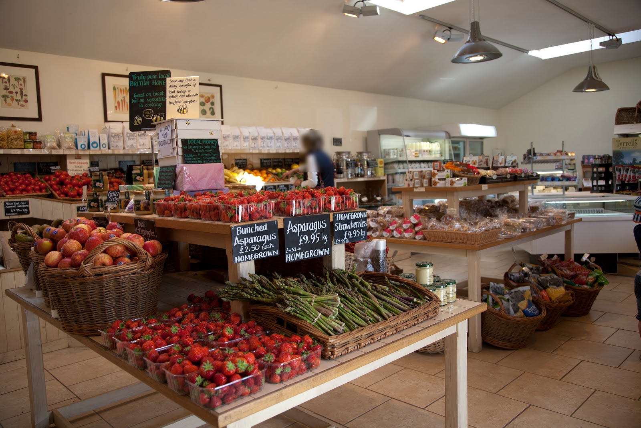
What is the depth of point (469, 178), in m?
4.230
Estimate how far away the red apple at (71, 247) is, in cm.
205.7
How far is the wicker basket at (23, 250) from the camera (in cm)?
271.7
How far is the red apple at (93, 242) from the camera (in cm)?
208.2
